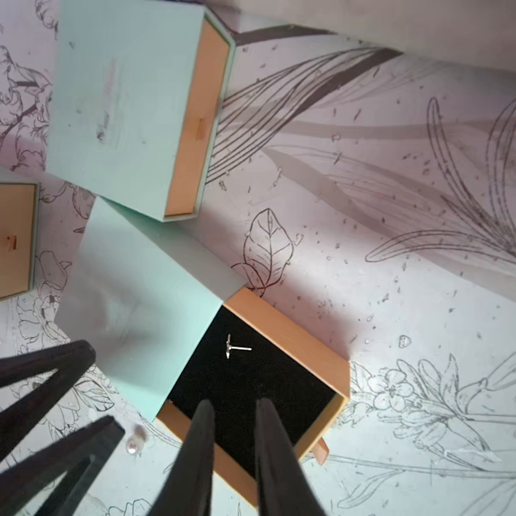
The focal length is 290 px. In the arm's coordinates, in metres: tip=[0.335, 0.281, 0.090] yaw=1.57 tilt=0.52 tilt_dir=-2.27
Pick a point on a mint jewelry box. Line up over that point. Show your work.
Mint jewelry box: pixel (144, 54)
Spot straight below the gripper: (278, 347)
Gap right in the picture ~ -0.065 m
Gap up in the picture ~ 0.131 m
Picture right, in the arm's axes = (cos(yaw), sin(yaw)) = (cos(1.57), sin(1.57)) = (0.001, 1.000)
Picture up, in the arm's axes = (-sin(yaw), cos(yaw)) = (-1.000, 0.001)
Move = gap right * picture right + gap up * picture up = -0.065 * (0.001, 1.000) + 0.131 * (-1.000, 0.001) = (-0.131, -0.065) m
New position = tip + move = (0.335, 0.281) + (-0.131, -0.065) = (0.204, 0.216) m
Distance to move = sqrt((-0.131)**2 + (-0.065)**2) = 0.146 m
Lined up before moving (within 0.02 m)? 0.146 >= 0.02, so no
